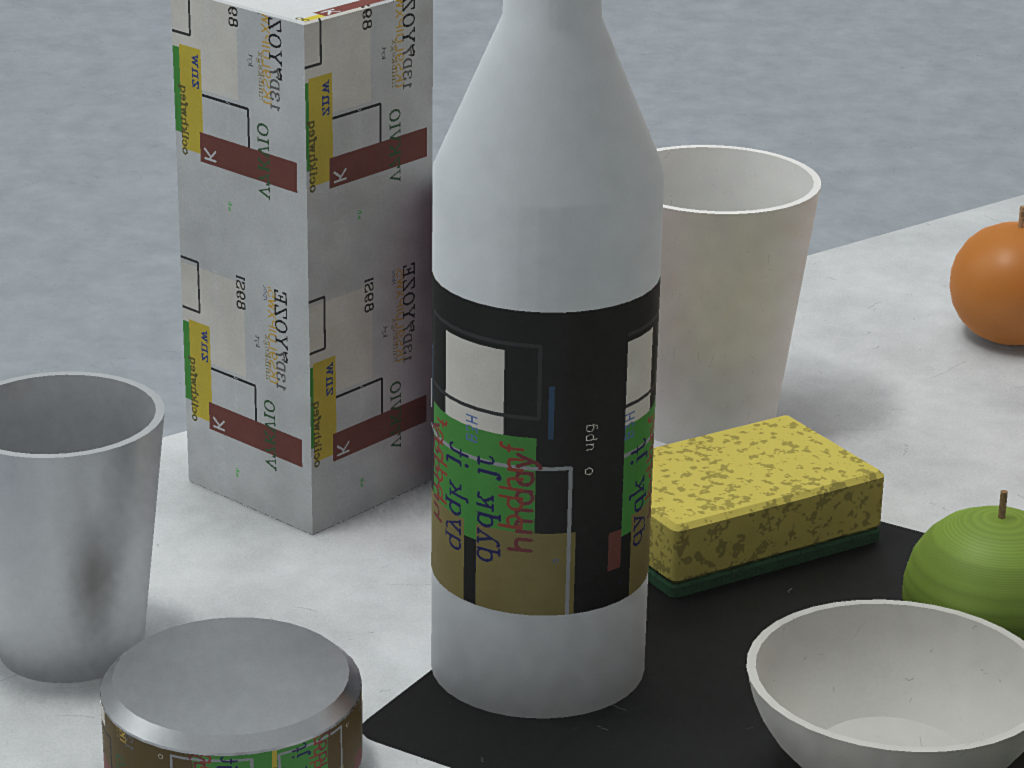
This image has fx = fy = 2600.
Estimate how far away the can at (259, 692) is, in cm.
83.7
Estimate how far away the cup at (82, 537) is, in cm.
92.6
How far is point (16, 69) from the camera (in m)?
4.822
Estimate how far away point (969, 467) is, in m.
1.085
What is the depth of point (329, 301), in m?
0.987
